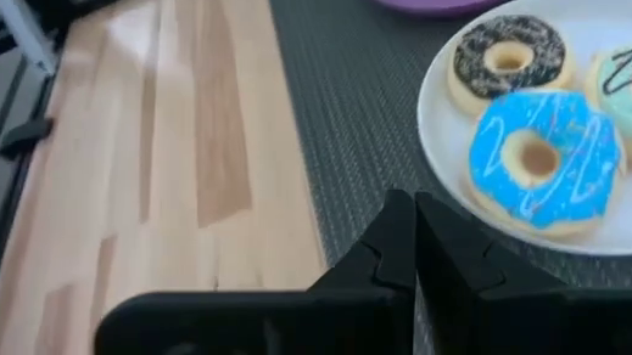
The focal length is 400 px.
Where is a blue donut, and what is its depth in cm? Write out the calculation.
Pixel: (548, 112)
Edges: (478, 127), (612, 184)
Size in pixels = √((612 - 478)² + (184 - 127)²) = 146 px
Physical size ≈ 7.2 cm
Distance from the camera = focal length · physical size / size in pixels = 400 · 7.2 / 146 = 19.7 cm
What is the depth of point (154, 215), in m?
0.313
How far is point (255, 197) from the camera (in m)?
0.296
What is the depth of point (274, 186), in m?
0.296
